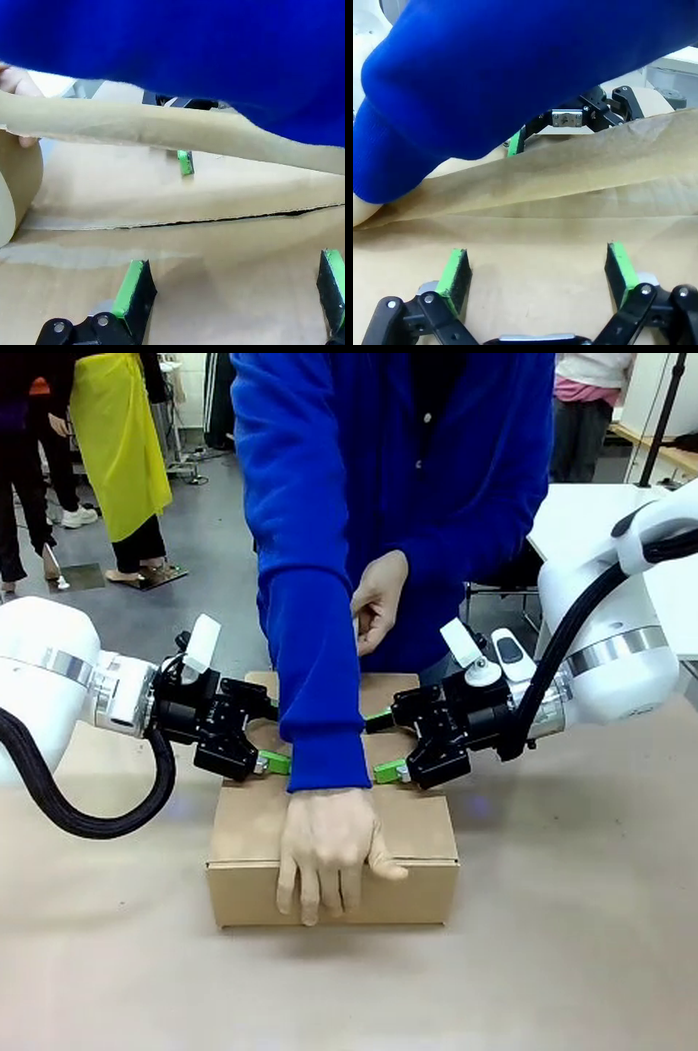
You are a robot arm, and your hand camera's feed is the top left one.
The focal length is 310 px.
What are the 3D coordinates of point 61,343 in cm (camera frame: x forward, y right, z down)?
(12.8, -5.7, 8.3)

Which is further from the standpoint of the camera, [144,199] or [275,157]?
[144,199]

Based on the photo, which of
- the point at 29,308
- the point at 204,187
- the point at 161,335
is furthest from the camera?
the point at 204,187

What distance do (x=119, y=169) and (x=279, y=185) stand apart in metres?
0.21

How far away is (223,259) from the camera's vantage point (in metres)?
0.27

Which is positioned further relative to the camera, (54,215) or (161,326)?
(54,215)

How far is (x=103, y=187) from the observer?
0.40 metres

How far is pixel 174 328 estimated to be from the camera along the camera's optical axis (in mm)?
229

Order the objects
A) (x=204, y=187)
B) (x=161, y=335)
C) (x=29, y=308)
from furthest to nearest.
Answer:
(x=204, y=187) → (x=29, y=308) → (x=161, y=335)

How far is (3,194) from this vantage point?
0.28 meters

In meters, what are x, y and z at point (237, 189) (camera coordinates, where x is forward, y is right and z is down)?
(0.342, 0.073, 0.020)

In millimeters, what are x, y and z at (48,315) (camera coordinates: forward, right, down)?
(260, -124, 137)

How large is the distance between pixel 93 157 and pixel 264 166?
0.25m

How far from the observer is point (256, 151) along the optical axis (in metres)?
0.22

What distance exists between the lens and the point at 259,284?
0.24 m

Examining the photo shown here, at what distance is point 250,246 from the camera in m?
0.28

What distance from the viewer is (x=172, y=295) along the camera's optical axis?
0.26 meters

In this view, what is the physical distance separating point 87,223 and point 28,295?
0.11 metres

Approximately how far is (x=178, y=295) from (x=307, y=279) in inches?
4.48

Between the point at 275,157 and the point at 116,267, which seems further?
the point at 116,267

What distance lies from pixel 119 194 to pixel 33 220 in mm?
122

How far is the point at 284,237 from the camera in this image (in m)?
0.28

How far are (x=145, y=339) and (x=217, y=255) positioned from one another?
0.11 meters
